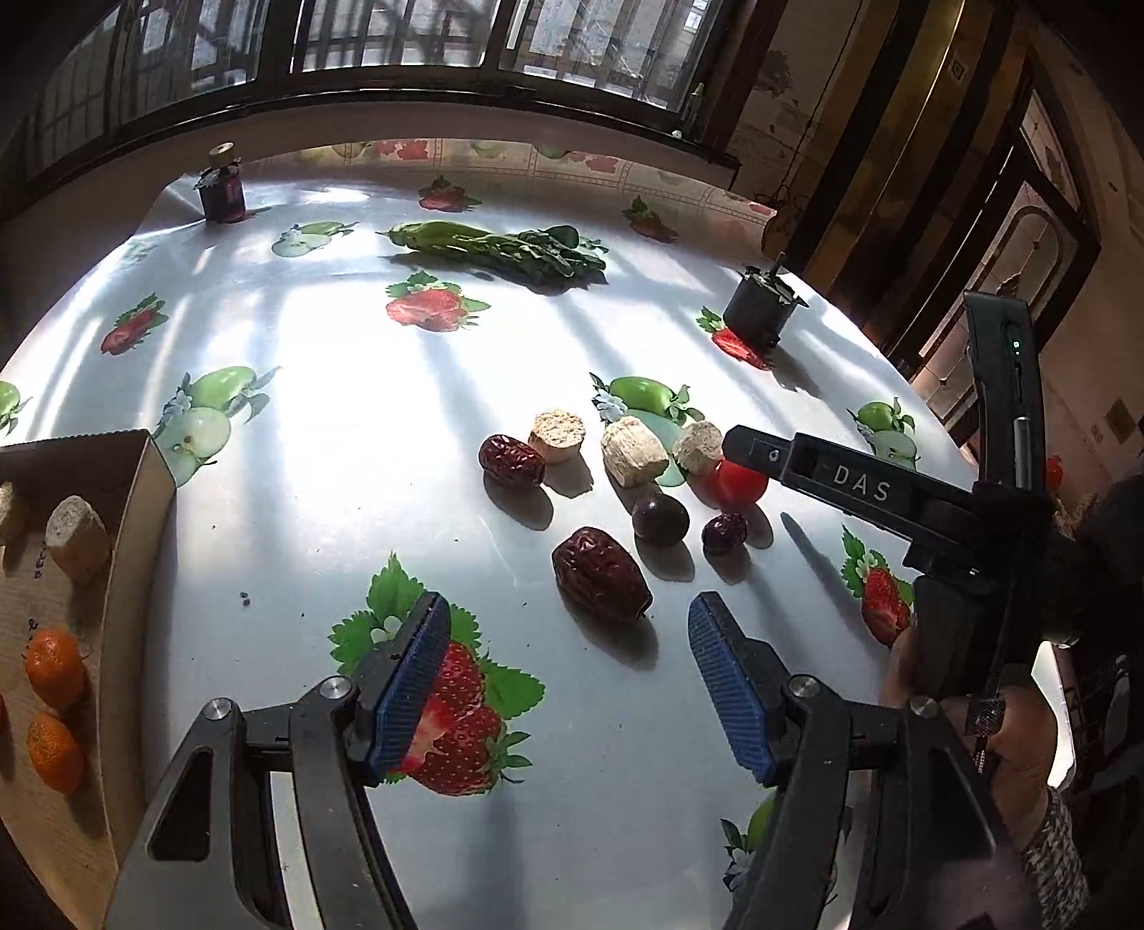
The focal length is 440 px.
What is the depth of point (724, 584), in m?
0.201
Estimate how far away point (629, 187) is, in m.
0.490
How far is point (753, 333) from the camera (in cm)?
36.2
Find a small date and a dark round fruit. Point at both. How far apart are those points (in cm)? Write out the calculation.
Small date: at (506, 460), depth ≈ 19.1 cm
Dark round fruit: at (661, 521), depth ≈ 19.5 cm
Offset across the image ≈ 7.4 cm
Depth offset = 19.5 - 19.1 = 0.4 cm
Distance = √(offset across the image² + depth offset²) = √(7.4² + 0.4²) = 7.4 cm
